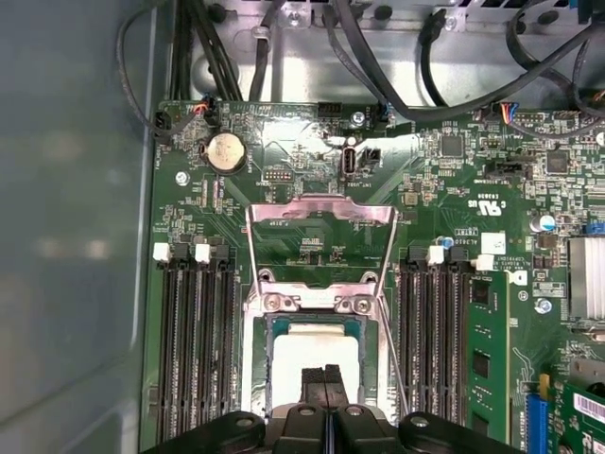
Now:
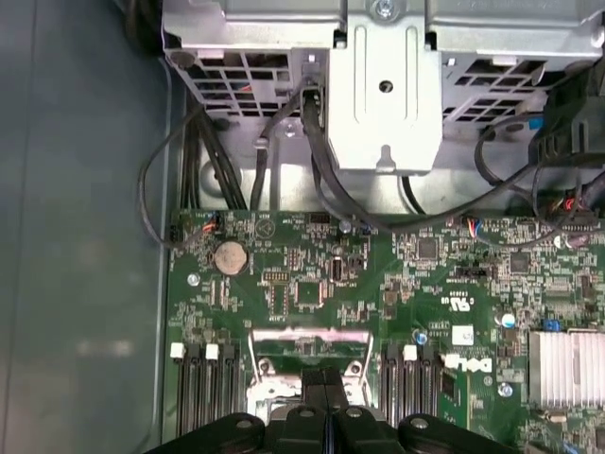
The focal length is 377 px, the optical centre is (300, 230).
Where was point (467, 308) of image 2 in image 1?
[498, 213]
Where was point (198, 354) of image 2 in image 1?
[186, 257]
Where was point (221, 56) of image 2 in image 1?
out of view
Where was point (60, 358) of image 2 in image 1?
[0, 186]
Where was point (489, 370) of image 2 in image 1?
[524, 283]
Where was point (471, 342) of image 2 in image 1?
[503, 251]
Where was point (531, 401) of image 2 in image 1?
[573, 319]
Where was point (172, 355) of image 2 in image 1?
[156, 258]
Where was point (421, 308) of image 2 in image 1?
[445, 212]
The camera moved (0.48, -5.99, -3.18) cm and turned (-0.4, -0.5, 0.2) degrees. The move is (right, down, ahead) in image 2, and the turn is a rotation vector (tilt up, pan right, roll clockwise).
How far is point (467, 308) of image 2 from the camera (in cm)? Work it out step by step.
Same point in image 1: (498, 213)
Lens distortion: small
With the camera's turn undone = (498, 213) rotated by (0.4, 0.5, -0.2) degrees = (502, 210)
Shift in y = 210 - 308 = -98 px
Pixels from centre = 210 - 230 = -20 px
Depth = (focal length * move down - pixels from centre * move ahead) / shift = (377 * (-5.99) - (-20) * (-3.18)) / (-98) = (-2258.23 - 63.6) / (-98) = -2321.83 / (-98) = 23.7 cm
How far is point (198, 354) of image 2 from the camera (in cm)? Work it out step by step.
Same point in image 1: (186, 257)
Lens distortion: small
With the camera's turn undone = (186, 257) rotated by (0.4, 0.5, -0.2) degrees = (190, 255)
Shift in y = 255 - 354 = -99 px
Pixels from centre = 255 - 230 = 25 px
Depth = (focal length * move down - pixels from centre * move ahead) / shift = (377 * (-5.99) - 25 * (-3.18)) / (-99) = (-2258.23 - (-79.5)) / (-99) = -2178.73 / (-99) = 22.0 cm
